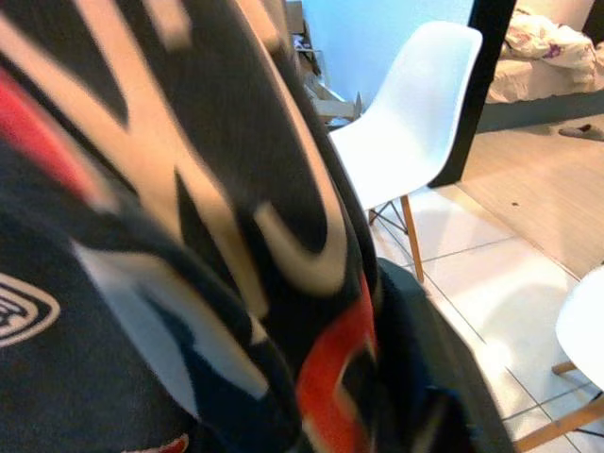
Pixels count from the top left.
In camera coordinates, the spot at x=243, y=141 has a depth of 6.3 centimetres.
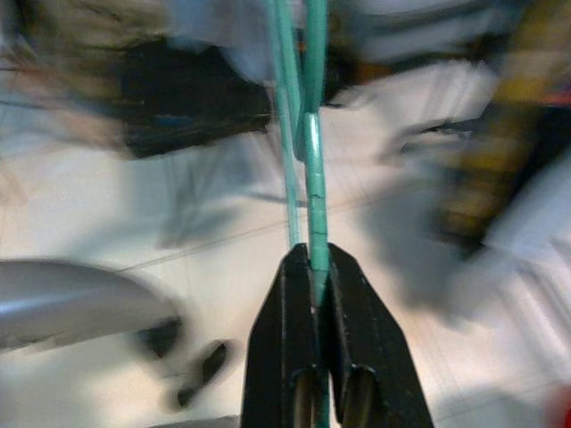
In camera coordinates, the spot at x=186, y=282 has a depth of 102.1 centimetres.
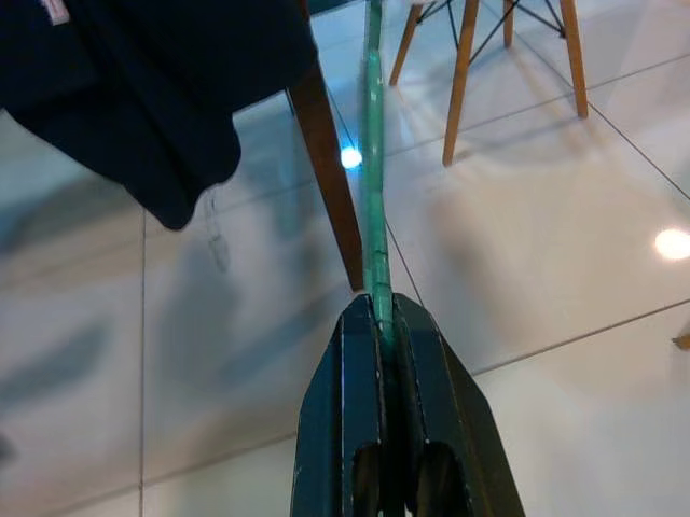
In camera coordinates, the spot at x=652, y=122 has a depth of 89.1 centimetres.
